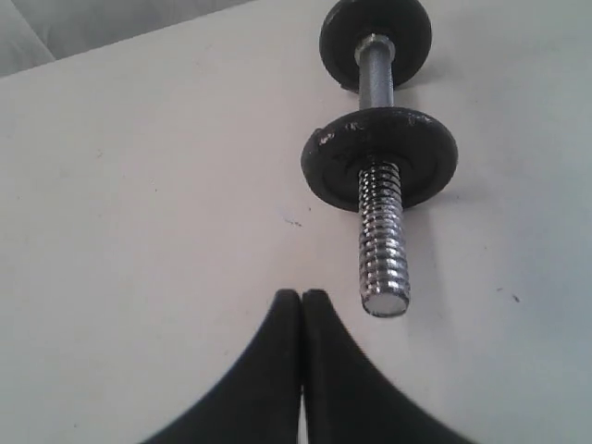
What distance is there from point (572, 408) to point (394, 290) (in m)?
0.09

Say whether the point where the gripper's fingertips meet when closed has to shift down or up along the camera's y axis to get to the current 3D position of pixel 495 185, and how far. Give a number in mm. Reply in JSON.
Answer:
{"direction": "up", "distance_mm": 42}

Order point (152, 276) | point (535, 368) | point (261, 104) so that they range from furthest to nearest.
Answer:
point (261, 104)
point (152, 276)
point (535, 368)

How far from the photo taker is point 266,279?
29.7 centimetres

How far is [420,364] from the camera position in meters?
0.23

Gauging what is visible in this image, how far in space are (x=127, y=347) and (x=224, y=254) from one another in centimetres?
8.5

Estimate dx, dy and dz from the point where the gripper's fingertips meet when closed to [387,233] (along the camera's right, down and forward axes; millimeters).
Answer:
(46, -15, 116)

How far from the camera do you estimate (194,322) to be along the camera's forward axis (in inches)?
11.38

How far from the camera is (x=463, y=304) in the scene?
0.817 ft

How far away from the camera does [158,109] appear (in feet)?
1.69

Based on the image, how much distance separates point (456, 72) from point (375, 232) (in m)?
0.23

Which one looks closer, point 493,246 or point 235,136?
point 493,246

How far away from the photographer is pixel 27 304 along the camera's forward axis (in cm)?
34.4

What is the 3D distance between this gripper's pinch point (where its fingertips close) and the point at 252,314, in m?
0.17

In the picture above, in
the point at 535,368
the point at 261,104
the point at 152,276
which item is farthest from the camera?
the point at 261,104

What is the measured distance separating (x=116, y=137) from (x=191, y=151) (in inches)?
4.48

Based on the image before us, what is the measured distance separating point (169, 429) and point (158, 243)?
0.30m

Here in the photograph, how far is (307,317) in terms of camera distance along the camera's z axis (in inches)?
3.89

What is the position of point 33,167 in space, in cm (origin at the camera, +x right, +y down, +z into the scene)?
(-28.0, -3.6, 49.4)

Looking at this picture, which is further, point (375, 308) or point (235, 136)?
point (235, 136)

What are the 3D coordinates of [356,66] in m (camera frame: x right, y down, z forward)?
(0.054, -0.117, 0.394)

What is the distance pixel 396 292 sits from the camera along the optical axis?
0.698 ft

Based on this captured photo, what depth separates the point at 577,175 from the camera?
0.953ft

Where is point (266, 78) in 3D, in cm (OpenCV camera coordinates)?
(-3.0, -13.4, 49.7)

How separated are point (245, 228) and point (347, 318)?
0.11 meters

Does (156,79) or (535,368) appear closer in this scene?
(535,368)

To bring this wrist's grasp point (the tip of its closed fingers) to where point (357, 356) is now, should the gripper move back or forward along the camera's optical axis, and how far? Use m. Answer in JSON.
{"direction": "back", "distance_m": 0.035}
